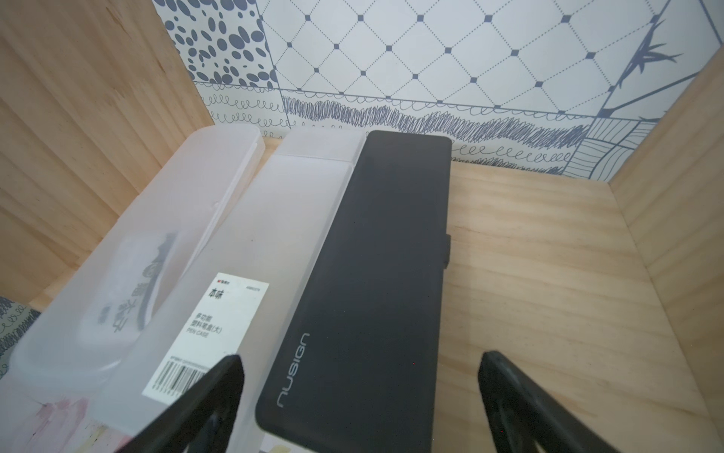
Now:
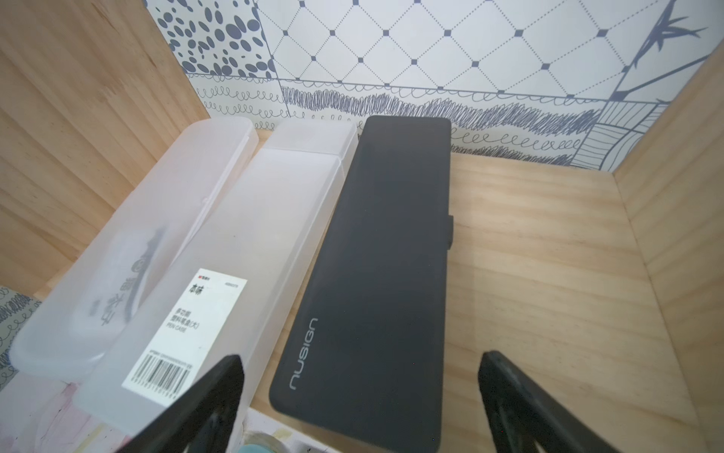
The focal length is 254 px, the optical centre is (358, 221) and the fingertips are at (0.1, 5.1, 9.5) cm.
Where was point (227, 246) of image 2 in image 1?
[245, 250]
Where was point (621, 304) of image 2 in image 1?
[627, 303]
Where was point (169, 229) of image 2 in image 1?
[180, 234]
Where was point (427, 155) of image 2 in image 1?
[427, 170]
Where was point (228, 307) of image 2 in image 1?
[251, 311]
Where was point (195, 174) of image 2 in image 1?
[203, 179]
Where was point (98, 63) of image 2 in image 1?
[109, 66]
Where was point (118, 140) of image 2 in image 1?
[125, 144]
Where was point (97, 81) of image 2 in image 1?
[107, 84]
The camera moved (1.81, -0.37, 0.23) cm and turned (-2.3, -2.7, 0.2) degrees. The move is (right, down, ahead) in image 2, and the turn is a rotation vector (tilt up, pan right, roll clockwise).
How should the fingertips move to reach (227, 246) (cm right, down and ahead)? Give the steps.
In image 1: (245, 250)
Lens distortion: small
With the camera's turn undone = (245, 250) rotated by (2.3, 2.7, -0.2) degrees = (260, 240)
Shift in x = 260 − 227 = 33 px
Pixels from centre = 260 − 358 = -98 px
Depth = (focal length × move right − pixels from centre × move ahead) ÷ shift = (254 × 1.81 − (-98) × 0.23) ÷ 33 = (459.74 − (-22.54)) ÷ 33 = 482.28 ÷ 33 = 14.6 cm
Right of the camera = (x − centre x) × depth ÷ focal length = (227 − 358) × 14.6 ÷ 254 = -7.5 cm
Down from the camera = (y − centre y) × depth ÷ focal length = (246 − 221) × 14.6 ÷ 254 = 1.4 cm
From the fingertips = (right, down, depth) − fingertips = (-7.5, 1.4, 14.6) − (0.1, 5.1, 9.5) = (-7.6, -3.7, 5.1) cm
Between the fingers? no
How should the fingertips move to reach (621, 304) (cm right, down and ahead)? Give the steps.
In image 1: (627, 303)
Lens distortion: small
With the camera's turn undone = (627, 303) rotated by (2.3, 2.7, -0.2) degrees = (650, 295)
Shift in x = 650 − 621 = 29 px
Pixels from centre = 650 − 358 = 292 px
Depth = (focal length × move right − pixels from centre × move ahead) ÷ shift = (254 × 1.81 − 292 × 0.23) ÷ 29 = (459.74 − 67.16) ÷ 29 = 392.58 ÷ 29 = 13.5 cm
Right of the camera ≈ 14.1 cm
Down from the camera ≈ 4.2 cm
From the fingertips = (right, down, depth) − fingertips = (14.1, 4.2, 13.5) − (0.1, 5.1, 9.5) = (14.0, -0.9, 4.0) cm
Between the fingers? no
